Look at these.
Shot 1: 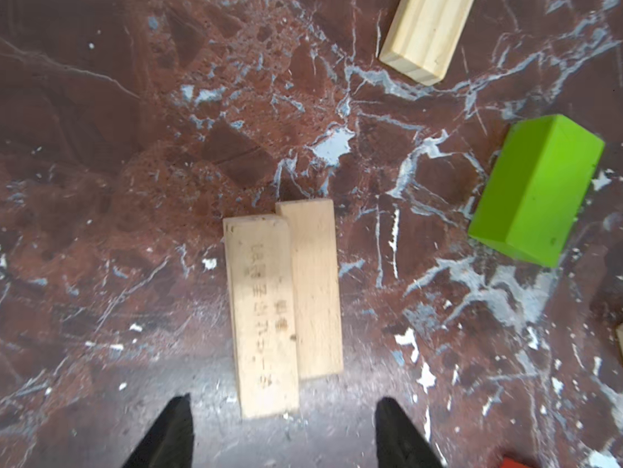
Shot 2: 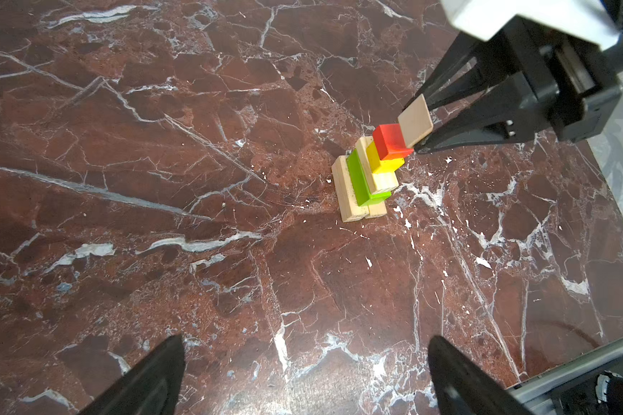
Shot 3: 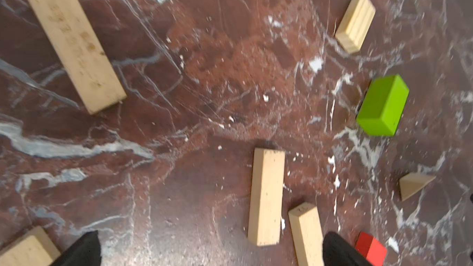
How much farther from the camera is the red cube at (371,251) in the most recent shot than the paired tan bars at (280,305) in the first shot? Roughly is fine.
106 mm.
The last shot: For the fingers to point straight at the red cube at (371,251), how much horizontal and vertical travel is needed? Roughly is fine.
178 mm to the right and 155 mm down.
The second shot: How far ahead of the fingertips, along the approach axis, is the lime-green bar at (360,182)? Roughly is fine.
207 mm.
